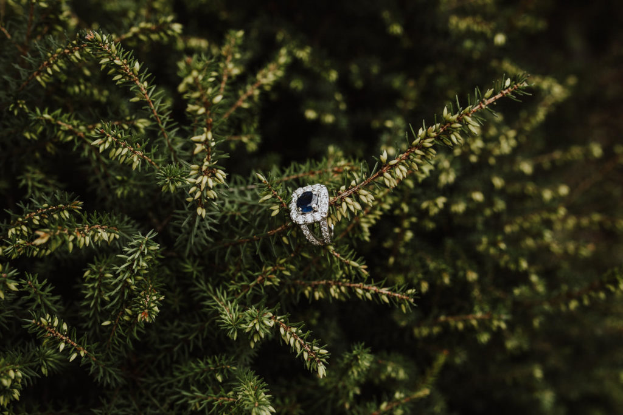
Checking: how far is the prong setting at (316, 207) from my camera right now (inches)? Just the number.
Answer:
5.5
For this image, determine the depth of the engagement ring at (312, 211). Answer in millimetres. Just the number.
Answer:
139
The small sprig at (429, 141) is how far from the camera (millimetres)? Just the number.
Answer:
141
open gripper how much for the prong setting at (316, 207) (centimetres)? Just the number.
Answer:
1.2
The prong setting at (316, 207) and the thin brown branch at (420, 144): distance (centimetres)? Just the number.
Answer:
3.8
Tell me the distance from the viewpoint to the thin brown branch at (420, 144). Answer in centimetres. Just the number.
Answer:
14.2
